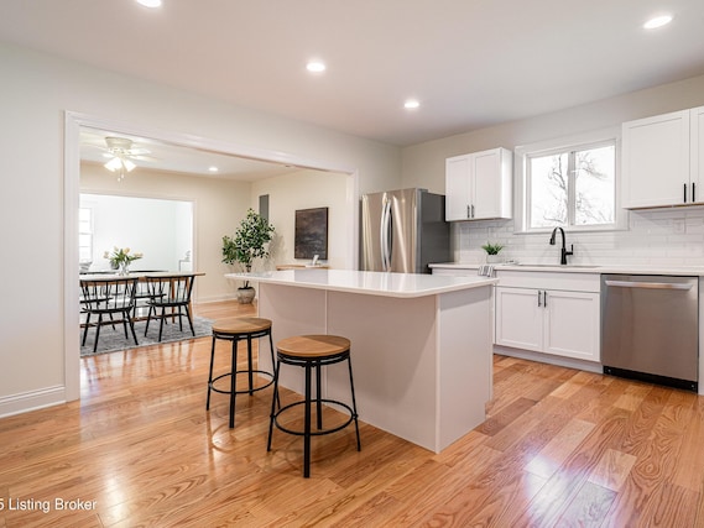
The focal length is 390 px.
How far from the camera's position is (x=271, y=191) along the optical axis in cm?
809

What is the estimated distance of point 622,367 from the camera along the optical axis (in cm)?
321

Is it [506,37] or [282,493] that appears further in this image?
[506,37]

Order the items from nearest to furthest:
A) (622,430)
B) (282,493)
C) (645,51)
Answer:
1. (282,493)
2. (622,430)
3. (645,51)

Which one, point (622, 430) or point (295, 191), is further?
point (295, 191)

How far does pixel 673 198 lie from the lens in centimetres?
312

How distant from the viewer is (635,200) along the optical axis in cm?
332

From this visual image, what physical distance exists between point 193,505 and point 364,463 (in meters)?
0.80

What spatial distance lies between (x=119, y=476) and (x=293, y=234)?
5.85 m

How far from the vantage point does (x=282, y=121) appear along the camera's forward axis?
420 centimetres

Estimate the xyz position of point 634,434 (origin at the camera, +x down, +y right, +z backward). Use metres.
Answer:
(0.99, 1.63, -2.26)

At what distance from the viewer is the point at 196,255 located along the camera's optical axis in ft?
25.7

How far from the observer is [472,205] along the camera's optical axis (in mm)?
4454

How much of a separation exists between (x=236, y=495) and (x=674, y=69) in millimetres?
4221

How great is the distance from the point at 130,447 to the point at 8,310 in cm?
140

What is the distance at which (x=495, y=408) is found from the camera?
266 cm

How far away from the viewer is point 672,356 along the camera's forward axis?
2.97m

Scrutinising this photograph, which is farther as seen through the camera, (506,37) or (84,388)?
(84,388)

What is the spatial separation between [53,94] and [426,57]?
8.92 feet

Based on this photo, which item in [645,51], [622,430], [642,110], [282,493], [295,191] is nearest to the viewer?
[282,493]

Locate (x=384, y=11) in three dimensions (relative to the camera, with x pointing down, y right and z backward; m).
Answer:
(-1.52, 0.19, -2.37)

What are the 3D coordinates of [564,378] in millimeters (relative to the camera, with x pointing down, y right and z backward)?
(963, 1783, -3279)

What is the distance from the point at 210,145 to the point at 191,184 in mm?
4543
